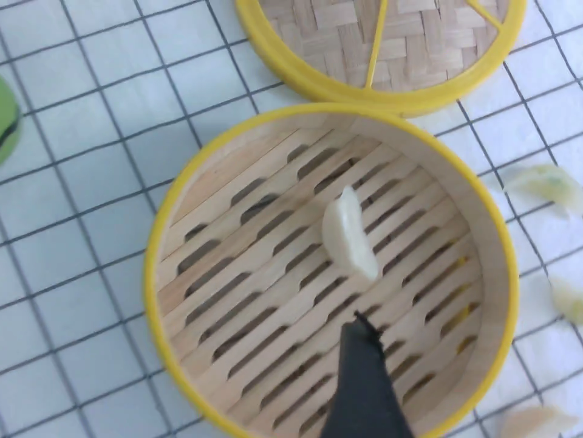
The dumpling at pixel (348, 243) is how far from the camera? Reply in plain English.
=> It's roughly 33.0 centimetres from the lens.
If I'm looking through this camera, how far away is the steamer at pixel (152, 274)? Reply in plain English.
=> Approximately 30.3 centimetres.
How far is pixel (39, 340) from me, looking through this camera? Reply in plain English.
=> Close to 36.3 centimetres.
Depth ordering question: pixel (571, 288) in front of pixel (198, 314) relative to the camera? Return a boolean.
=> false
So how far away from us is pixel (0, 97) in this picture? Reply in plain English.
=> Estimated at 32.2 centimetres.
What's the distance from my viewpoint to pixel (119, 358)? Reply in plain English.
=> 36.8 centimetres or so.
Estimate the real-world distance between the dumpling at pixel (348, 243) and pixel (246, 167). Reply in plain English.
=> Roughly 8.3 centimetres in a straight line.
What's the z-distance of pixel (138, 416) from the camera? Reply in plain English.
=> Depth: 36.2 centimetres.
